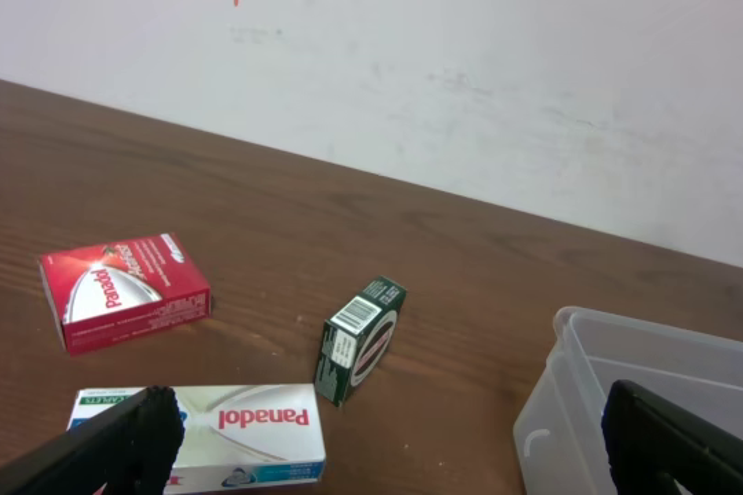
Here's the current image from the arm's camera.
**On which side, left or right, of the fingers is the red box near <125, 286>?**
left

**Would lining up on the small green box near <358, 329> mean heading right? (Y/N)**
N

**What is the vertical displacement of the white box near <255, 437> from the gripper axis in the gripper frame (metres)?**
0.116 down

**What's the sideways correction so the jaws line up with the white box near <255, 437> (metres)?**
0.064 to the left

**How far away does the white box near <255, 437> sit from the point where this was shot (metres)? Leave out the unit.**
0.228

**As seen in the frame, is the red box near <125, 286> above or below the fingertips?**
above

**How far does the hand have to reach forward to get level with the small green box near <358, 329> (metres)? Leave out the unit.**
0.143

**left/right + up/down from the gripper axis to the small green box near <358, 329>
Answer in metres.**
0.013 to the left and 0.085 down

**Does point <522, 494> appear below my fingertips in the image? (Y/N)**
Y

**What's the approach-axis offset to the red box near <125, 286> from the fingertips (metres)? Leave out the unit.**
0.177

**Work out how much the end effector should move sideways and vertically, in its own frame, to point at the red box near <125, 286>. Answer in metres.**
0.166 to the left and 0.077 down

